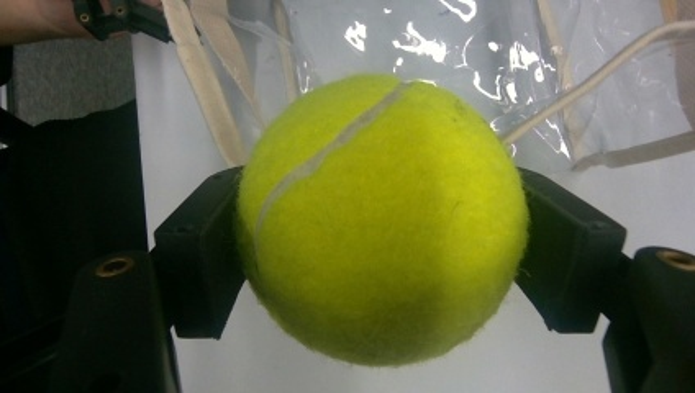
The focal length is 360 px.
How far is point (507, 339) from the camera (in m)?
0.304
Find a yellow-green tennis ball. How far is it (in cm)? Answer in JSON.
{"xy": [382, 220], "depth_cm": 6.8}
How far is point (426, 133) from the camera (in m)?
0.073
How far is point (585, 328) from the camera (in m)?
0.079
